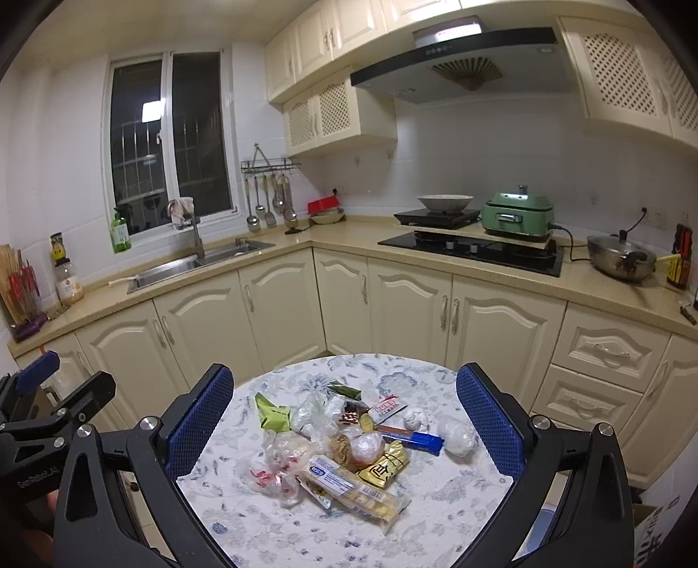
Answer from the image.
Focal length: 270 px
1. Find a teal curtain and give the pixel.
not visible
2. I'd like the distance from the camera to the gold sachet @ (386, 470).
30.1 cm
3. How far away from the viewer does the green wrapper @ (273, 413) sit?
40.6 cm
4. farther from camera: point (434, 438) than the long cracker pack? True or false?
true
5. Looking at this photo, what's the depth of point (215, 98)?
142.9 cm
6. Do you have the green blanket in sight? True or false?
false
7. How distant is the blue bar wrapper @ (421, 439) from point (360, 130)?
142.7 cm
